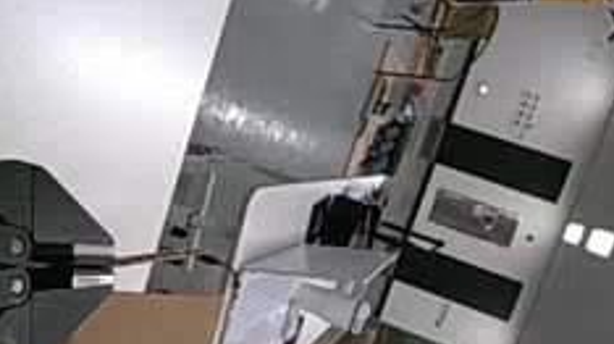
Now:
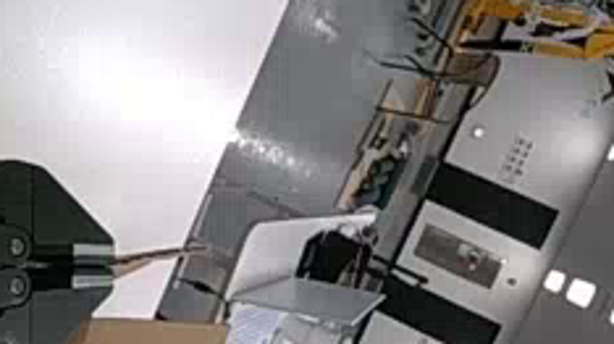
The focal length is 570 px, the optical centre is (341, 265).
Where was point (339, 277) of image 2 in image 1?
[350, 240]
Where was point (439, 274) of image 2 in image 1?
[455, 237]
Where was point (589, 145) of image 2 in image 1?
[598, 91]
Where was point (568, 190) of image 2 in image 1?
[580, 140]
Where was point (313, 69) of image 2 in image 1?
[307, 36]
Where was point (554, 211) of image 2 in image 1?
[568, 163]
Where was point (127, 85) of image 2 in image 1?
[76, 17]
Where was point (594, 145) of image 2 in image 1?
[604, 91]
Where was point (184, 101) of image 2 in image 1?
[148, 38]
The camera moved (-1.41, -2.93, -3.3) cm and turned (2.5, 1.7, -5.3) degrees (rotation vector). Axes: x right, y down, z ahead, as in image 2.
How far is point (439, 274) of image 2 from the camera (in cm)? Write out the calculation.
Match in image 1: (455, 237)
Lens distortion: small
Corrected for the turn = (455, 237) rotated by (-2.5, -1.7, 5.3) degrees = (438, 272)
Shift in y = 272 - 274 = -2 px, too small to triangulate
Estimated depth ~ 972.4 cm
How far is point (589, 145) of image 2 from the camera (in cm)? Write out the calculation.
Match in image 1: (598, 91)
Lens distortion: small
Corrected for the turn = (598, 91) rotated by (-2.5, -1.7, 5.3) degrees = (589, 143)
Shift in y = 143 - 145 = -2 px, too small to triangulate
Estimated depth ~ 903.9 cm
